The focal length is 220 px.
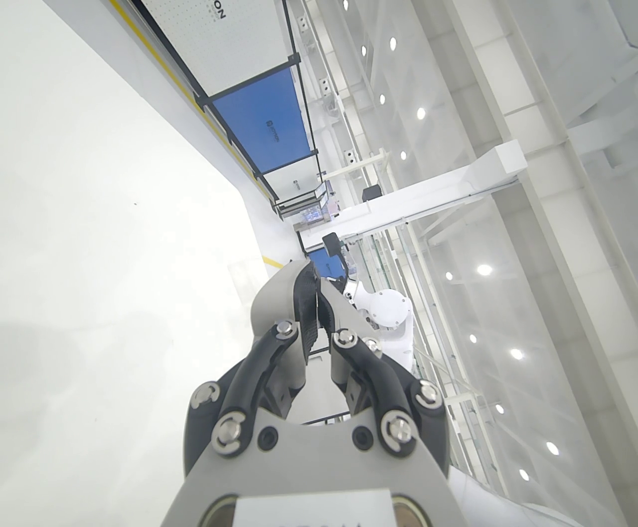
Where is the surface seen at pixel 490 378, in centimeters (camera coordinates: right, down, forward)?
(304.0, 187.8, 376.2)

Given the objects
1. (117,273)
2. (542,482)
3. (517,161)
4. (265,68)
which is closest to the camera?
(117,273)

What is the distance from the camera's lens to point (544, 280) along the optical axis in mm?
2578

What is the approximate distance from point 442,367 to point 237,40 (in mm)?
5743

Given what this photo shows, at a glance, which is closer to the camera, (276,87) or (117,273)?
(117,273)

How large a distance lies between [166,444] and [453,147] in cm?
414.8

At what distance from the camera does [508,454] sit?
3.767 meters

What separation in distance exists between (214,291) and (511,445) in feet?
18.315

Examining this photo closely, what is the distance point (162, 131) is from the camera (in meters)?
0.371

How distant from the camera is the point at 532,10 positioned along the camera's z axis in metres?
2.155

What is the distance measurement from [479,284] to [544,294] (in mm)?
899

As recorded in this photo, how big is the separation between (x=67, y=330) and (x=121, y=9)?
2265 millimetres

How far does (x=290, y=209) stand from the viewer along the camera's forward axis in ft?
12.803

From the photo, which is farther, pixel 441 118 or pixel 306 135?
pixel 441 118

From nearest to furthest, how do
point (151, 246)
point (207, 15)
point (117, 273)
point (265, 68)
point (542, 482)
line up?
point (117, 273)
point (151, 246)
point (207, 15)
point (265, 68)
point (542, 482)

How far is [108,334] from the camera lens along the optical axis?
0.659 ft

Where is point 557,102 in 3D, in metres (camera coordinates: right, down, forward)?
(2.369, -1.596, 2.133)

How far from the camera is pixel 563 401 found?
8.781ft

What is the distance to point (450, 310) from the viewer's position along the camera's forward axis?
437.3cm

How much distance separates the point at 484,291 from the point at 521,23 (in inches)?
124.71

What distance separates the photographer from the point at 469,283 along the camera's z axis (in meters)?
3.714

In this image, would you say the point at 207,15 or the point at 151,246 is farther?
the point at 207,15

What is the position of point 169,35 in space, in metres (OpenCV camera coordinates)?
(-0.947, -1.542, 1.472)
